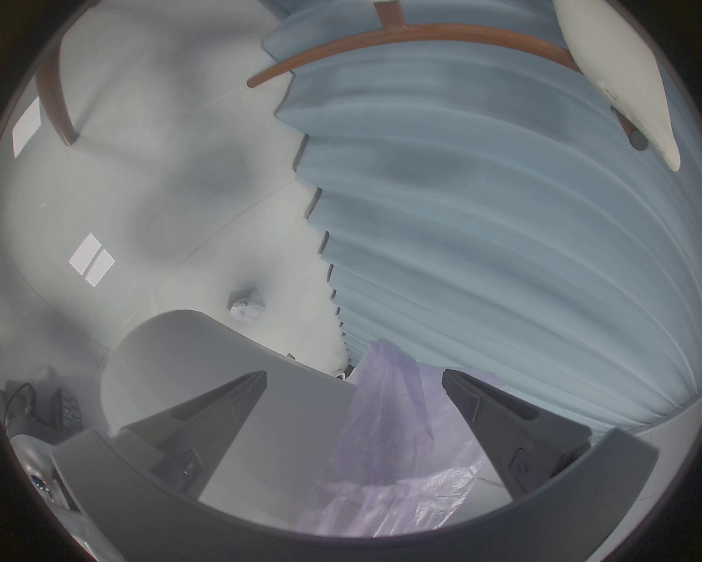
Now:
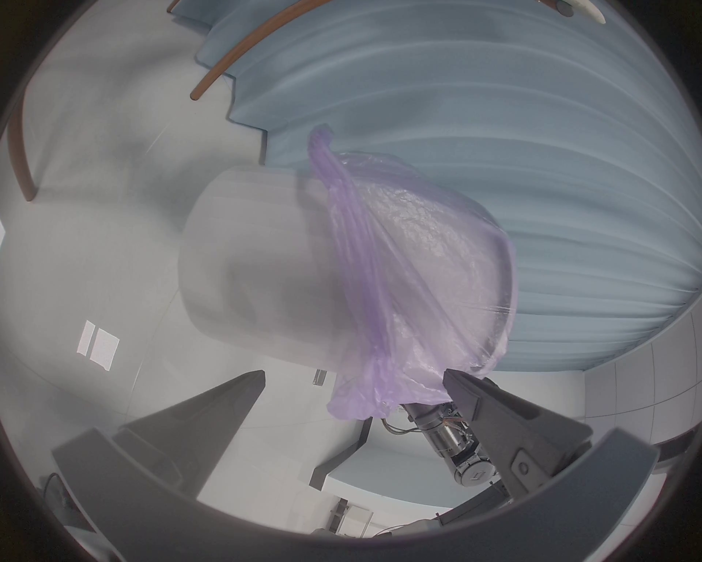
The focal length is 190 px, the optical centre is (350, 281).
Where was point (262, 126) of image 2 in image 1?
[305, 131]
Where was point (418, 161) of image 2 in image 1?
[433, 217]
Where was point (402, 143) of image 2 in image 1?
[421, 200]
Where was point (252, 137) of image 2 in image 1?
[292, 137]
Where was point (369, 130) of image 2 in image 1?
[396, 178]
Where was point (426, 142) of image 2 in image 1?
[443, 208]
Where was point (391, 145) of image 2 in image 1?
[411, 198]
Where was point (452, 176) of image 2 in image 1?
[459, 241]
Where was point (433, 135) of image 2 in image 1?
[450, 205]
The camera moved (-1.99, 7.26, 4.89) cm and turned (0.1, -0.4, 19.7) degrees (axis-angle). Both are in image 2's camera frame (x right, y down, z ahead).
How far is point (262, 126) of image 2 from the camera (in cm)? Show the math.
Same point in image 1: (305, 131)
Lens distortion: too large to triangulate
Depth by eye ≈ 43.0 cm
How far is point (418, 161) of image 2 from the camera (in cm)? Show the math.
Same point in image 1: (433, 217)
Lens distortion: too large to triangulate
Depth by eye ≈ 42.7 cm
